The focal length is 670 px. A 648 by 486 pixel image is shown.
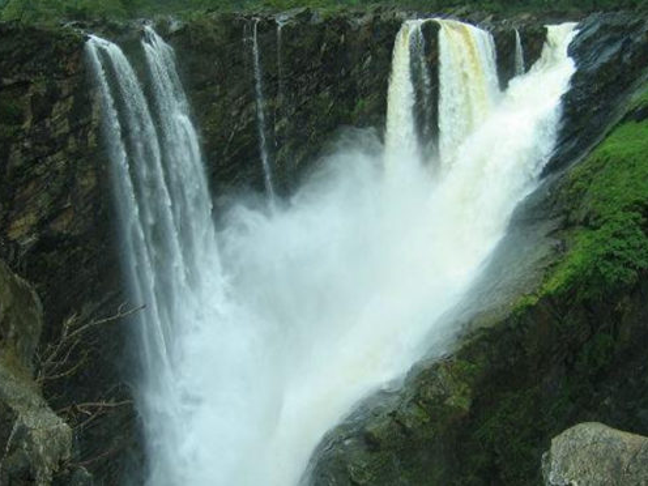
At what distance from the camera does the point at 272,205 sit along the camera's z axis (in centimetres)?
2094

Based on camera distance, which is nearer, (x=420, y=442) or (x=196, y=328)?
(x=420, y=442)

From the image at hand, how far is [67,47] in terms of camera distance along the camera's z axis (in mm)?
14292

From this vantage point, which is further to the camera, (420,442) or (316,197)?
(316,197)

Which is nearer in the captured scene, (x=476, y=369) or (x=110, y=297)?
(x=476, y=369)

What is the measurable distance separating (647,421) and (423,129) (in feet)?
38.8

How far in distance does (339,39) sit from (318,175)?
4.28 metres

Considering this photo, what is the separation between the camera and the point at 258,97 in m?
19.5

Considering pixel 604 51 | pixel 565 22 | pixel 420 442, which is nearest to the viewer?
pixel 420 442

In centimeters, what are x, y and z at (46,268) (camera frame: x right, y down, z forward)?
(-622, 57, 1499)

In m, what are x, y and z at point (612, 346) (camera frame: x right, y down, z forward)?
(5.45, 1.97, 12.65)

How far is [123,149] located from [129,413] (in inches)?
253

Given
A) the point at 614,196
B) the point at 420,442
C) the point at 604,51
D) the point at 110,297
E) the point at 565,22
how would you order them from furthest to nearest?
the point at 565,22, the point at 604,51, the point at 110,297, the point at 614,196, the point at 420,442

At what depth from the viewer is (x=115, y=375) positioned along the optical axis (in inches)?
653

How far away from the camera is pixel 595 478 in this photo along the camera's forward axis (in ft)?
24.1

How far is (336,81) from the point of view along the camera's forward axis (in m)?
21.3

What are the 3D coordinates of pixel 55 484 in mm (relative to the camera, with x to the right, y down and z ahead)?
(-3365, 3021, 8389)

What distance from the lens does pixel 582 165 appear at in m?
15.3

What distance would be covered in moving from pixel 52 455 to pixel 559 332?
8886 millimetres

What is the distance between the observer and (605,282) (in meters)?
12.5

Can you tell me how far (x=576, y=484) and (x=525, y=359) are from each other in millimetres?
4870

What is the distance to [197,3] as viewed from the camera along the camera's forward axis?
38.7m

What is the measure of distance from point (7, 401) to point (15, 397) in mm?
235
